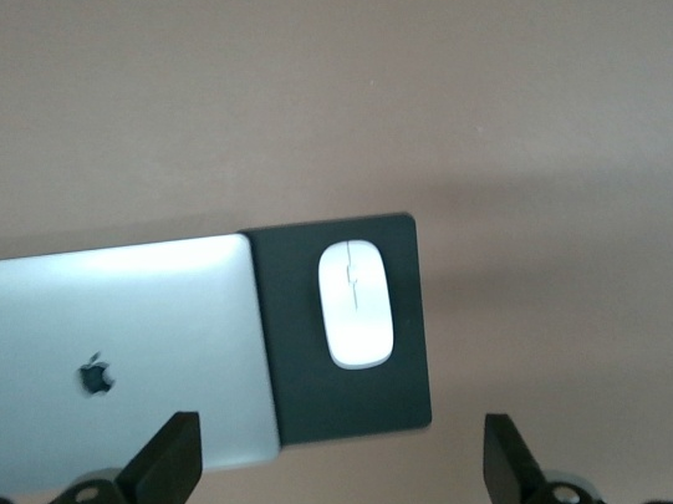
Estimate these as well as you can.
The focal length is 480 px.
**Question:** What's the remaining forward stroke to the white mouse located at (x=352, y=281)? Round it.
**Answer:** 0.26 m.

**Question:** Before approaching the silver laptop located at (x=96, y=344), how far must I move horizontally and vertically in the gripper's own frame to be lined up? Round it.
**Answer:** 0.23 m to the left, 0.04 m down.

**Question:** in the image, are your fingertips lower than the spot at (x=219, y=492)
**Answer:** No.

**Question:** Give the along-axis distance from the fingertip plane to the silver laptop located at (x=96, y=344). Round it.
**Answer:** 0.25 m.

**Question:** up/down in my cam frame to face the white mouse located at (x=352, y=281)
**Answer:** Up.

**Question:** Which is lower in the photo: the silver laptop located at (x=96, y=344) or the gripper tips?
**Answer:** The gripper tips.

